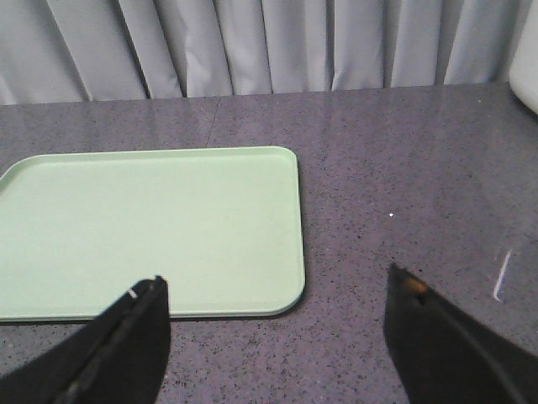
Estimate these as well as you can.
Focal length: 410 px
The forward distance from the fingertips along the gripper's pointing direction to the tray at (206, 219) is 12.4 inches.
To bring the tool in line with the tray, nudge it left.
